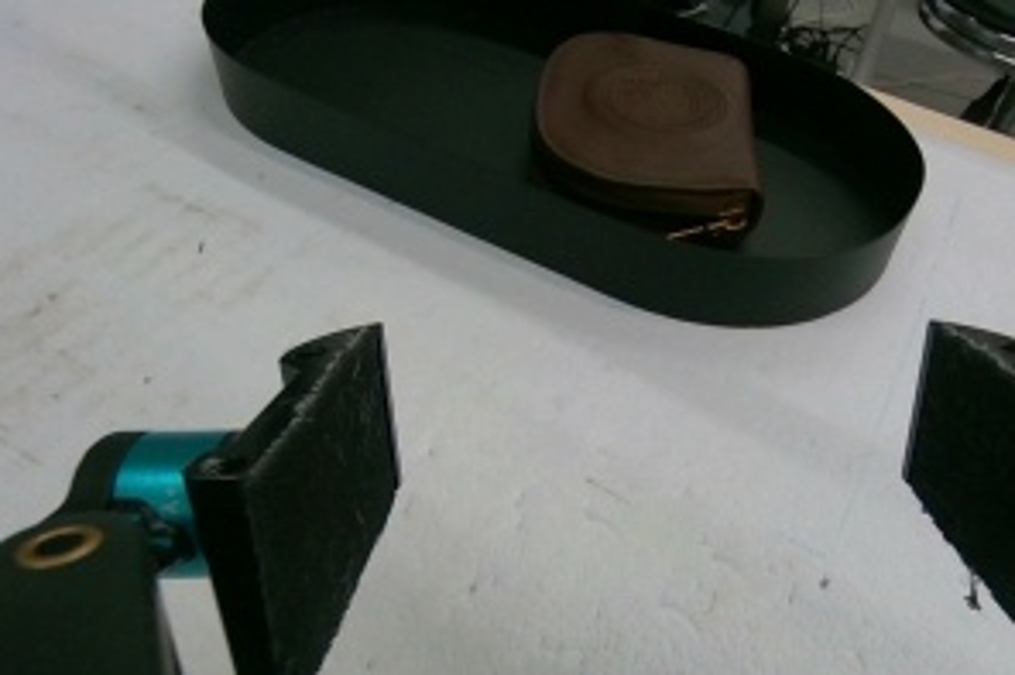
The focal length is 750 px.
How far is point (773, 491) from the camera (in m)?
0.204
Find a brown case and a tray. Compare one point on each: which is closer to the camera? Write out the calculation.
Brown case: pixel (646, 125), depth ≈ 28.0 cm
Tray: pixel (382, 87), depth ≈ 32.4 cm
Depths: 28.0 < 32.4
Closer to the camera: brown case
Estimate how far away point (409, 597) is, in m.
0.172
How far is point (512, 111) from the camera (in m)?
0.322
